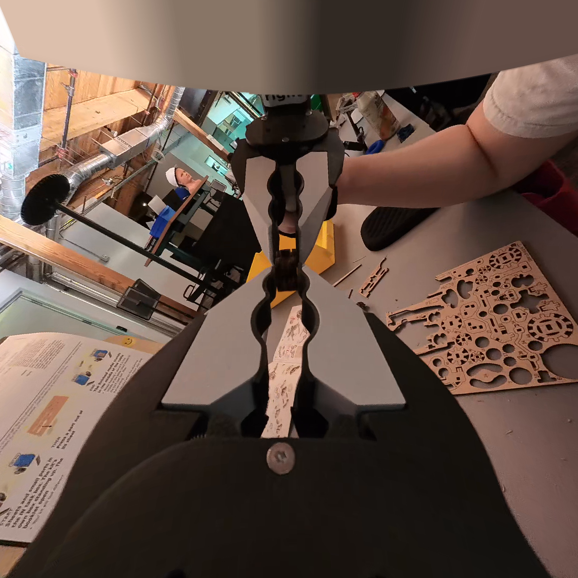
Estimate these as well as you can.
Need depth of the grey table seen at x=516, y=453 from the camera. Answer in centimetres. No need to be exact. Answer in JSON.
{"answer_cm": 21}
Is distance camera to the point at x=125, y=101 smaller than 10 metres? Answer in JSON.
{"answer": true}
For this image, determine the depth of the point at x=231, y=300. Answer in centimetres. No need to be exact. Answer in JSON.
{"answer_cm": 10}
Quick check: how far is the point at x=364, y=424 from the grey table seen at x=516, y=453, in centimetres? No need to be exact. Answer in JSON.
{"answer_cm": 25}
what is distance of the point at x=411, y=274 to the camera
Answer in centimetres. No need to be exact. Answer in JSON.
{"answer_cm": 40}
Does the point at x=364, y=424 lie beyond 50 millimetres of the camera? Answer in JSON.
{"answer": true}
